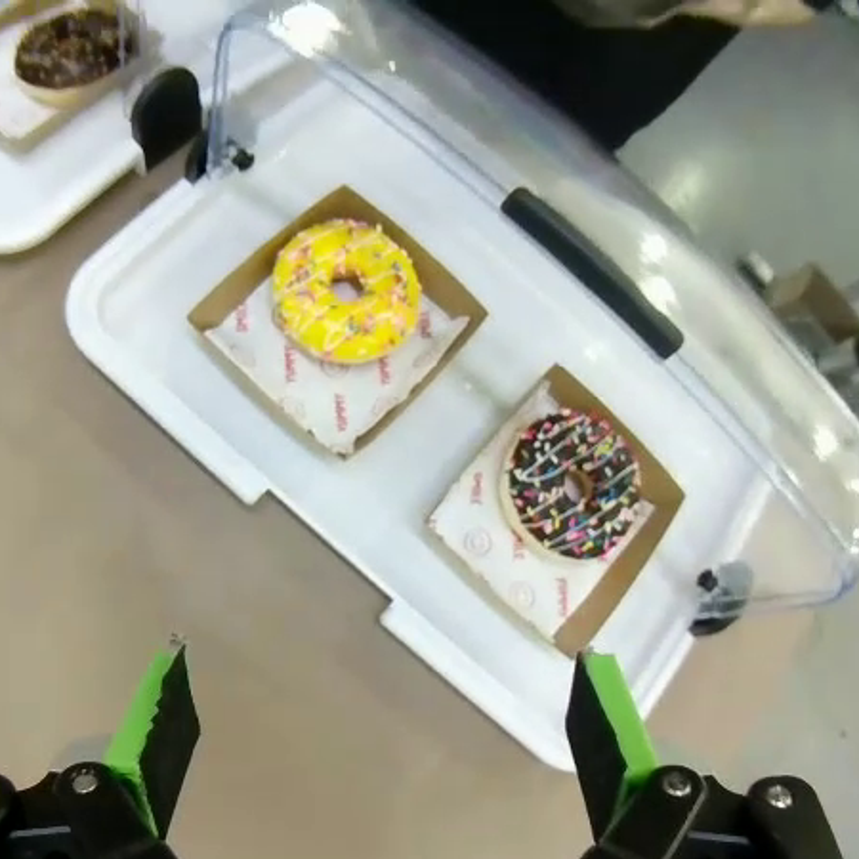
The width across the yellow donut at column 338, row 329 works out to 9.0 cm.
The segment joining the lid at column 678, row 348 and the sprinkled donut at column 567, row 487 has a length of 17.4 cm.
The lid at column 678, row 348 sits 25.9 cm from the camera.
